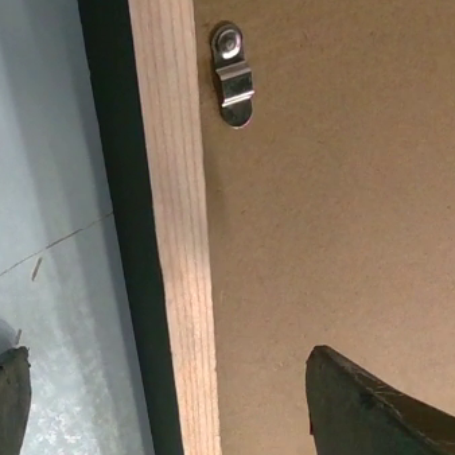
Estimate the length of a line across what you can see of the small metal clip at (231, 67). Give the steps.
Real size ≈ 2.4 cm
Endpoints: (224, 23), (242, 126)
Size in the image = √((242 - 224)² + (126 - 23)²) = 105 px
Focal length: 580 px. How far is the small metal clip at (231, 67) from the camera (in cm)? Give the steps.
Distance from the camera = focal length × real size / size in the image = 580 × 2.4 / 105 = 13.3 cm
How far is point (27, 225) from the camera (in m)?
0.136
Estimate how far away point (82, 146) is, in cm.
13.5
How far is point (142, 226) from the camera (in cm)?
14.0
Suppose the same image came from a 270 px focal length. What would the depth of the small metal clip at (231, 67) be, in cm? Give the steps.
Distance from the camera = focal length × real size / size in the image = 270 × 2.4 / 105 = 6.2 cm
